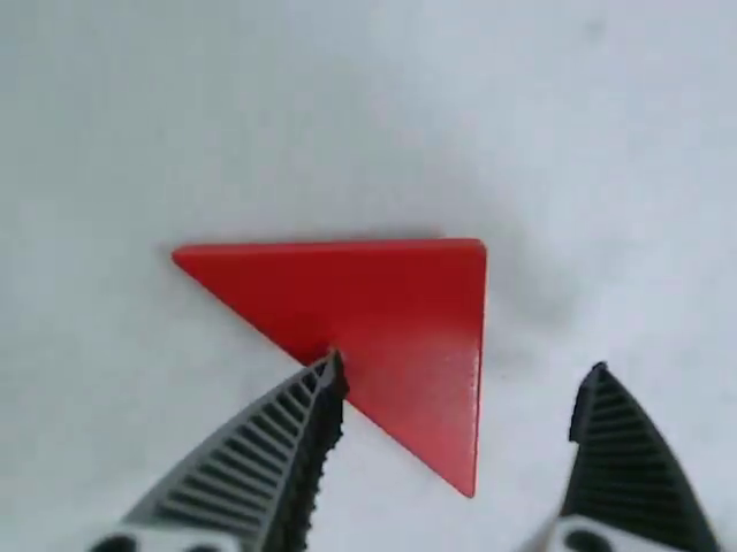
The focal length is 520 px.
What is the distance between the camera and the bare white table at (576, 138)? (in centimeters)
13.4 cm
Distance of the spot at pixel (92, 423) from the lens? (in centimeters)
13.3 cm
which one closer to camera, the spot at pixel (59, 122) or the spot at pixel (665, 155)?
the spot at pixel (59, 122)
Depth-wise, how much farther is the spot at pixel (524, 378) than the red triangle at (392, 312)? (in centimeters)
2.1 cm
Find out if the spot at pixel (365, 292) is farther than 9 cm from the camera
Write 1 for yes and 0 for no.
1
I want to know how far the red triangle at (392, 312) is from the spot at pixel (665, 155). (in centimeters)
8.5 cm
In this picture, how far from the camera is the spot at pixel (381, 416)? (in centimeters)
13.6 cm
